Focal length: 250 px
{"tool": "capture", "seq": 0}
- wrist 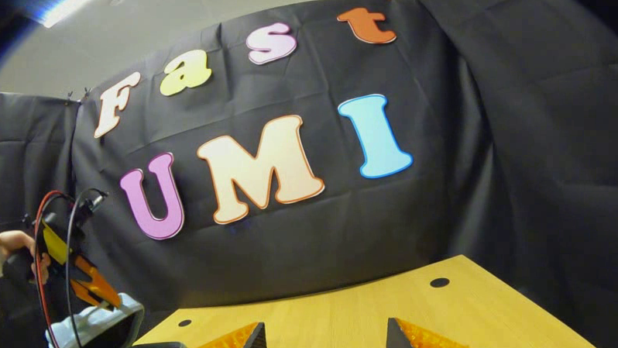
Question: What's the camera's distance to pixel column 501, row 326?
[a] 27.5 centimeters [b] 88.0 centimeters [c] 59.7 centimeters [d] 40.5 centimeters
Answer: a

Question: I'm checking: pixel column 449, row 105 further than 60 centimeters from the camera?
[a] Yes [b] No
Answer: a

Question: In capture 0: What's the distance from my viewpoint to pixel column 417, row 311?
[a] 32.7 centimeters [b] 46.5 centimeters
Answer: b

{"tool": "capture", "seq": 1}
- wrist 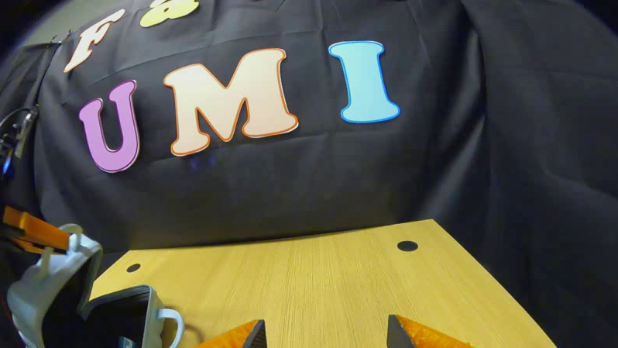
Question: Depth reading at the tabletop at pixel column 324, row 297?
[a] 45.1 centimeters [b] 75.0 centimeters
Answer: a

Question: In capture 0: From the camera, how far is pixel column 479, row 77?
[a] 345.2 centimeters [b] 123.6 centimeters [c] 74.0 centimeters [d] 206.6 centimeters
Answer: c

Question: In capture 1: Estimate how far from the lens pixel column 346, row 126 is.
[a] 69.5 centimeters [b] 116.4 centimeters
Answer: a

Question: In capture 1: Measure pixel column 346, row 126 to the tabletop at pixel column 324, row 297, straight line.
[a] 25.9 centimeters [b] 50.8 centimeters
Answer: b

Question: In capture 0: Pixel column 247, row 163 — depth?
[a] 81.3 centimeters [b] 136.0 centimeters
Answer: a

